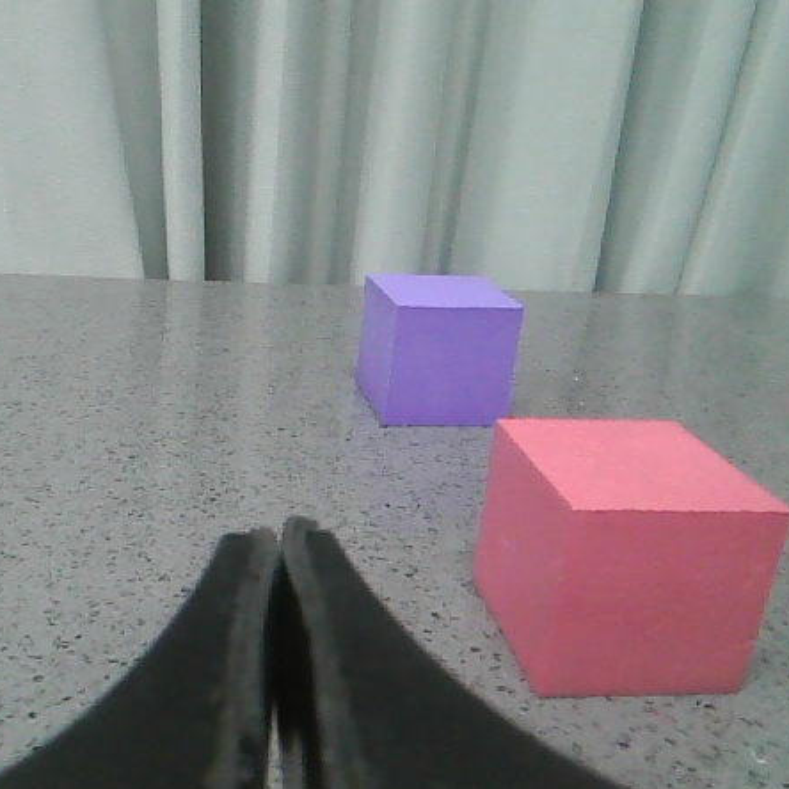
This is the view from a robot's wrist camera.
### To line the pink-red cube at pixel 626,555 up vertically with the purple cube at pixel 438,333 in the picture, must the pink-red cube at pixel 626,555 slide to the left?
yes

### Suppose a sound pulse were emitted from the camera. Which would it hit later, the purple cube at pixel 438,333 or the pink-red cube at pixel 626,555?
the purple cube

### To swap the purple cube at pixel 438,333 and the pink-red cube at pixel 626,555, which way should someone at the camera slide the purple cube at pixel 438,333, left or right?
right

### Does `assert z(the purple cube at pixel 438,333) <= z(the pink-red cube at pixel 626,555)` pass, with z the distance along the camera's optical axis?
no

